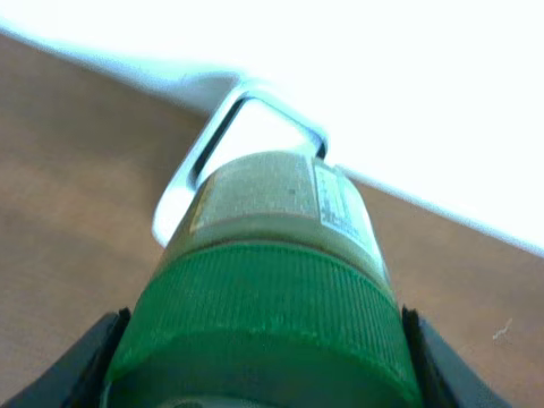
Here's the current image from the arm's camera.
Looking at point (314, 314) and point (358, 173), the one further back is point (358, 173).
Relative to the camera, point (90, 387) sits at a depth of 6.8 cm.
Along the camera's viewing axis, point (76, 45) is 32.0 cm out.
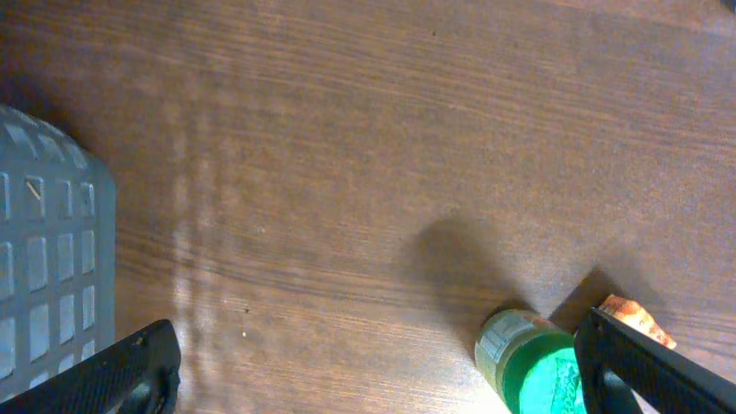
Looking at point (23, 283) and point (77, 368), the one further back is point (23, 283).
Relative to the camera, point (197, 261) sits at a depth of 29.6 cm.
Along the camera's viewing axis, point (144, 37) is 29.3 cm out.
